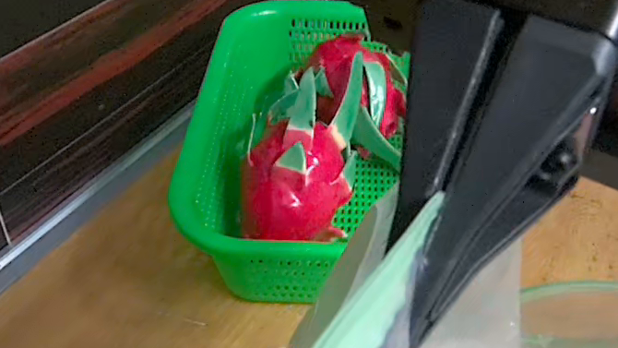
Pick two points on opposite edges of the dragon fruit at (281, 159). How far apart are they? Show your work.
Physical span ≈ 8.2 cm
Edge pixels: (246, 159), (345, 159)
Span in the image = 345 - 246 = 99 px
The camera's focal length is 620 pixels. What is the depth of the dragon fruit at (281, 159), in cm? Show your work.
Depth = focal length × physical span / span in the image = 620 × 8.2 / 99 = 51.4 cm
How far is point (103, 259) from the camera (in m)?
0.547
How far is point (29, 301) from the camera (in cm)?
51.5
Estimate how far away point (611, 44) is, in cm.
13.0
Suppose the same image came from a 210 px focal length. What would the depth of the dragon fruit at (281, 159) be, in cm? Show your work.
Depth = focal length × physical span / span in the image = 210 × 8.2 / 99 = 17.4 cm
